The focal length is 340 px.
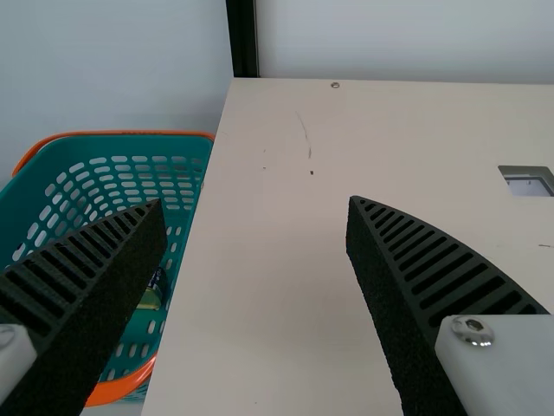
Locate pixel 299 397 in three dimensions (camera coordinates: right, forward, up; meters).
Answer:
(0.017, 0.250, -0.145)

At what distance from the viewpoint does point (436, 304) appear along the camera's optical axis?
0.080 m

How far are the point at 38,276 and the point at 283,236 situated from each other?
0.271 metres

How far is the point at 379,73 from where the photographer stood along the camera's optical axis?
0.592m

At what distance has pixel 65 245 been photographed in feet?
0.312

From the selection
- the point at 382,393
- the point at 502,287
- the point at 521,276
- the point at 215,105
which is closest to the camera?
the point at 502,287

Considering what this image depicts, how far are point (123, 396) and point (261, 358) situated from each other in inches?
4.92

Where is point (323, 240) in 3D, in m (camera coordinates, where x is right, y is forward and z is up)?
(0.047, 0.343, -0.038)

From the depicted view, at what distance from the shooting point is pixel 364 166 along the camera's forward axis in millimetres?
414

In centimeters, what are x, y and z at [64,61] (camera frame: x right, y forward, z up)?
(-38.5, 60.6, 25.5)

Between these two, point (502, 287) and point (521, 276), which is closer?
point (502, 287)

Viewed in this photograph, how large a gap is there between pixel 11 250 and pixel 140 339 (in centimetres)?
21.1

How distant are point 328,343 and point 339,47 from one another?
0.478m

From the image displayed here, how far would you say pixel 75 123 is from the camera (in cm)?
70.3

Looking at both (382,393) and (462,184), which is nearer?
(382,393)

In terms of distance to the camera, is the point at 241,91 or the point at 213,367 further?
the point at 241,91

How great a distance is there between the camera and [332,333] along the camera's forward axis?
0.923 feet

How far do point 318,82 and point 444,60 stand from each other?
0.225m

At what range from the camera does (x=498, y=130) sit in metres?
0.460

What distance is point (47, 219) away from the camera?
0.484 metres

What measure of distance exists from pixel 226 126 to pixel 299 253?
225mm

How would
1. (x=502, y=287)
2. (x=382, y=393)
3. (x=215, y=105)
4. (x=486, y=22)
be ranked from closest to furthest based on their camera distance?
(x=502, y=287), (x=382, y=393), (x=486, y=22), (x=215, y=105)

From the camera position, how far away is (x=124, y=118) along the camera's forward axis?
2.257ft
